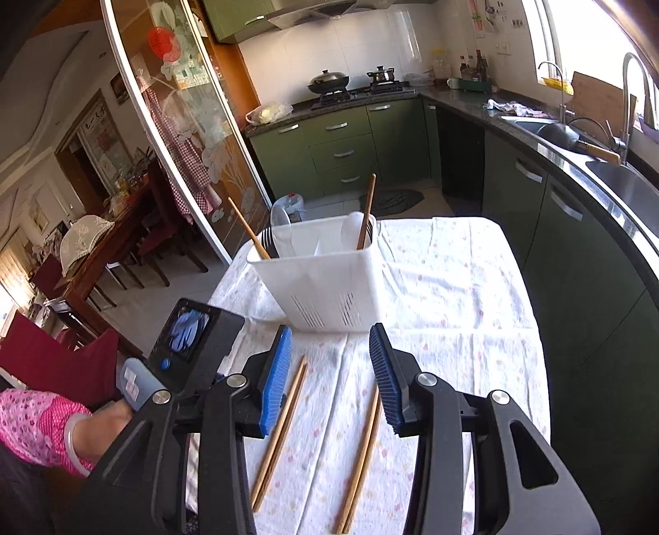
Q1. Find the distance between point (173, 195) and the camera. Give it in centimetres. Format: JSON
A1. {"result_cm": 132.6}

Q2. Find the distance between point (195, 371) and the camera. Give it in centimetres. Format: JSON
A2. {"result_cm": 16.4}

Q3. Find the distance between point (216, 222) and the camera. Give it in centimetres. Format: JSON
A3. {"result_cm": 127.6}

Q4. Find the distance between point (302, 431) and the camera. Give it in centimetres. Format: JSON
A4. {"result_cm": 27.5}

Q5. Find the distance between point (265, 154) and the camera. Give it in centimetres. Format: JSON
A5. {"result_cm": 174.3}

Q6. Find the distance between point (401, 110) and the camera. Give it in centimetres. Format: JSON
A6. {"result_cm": 144.7}

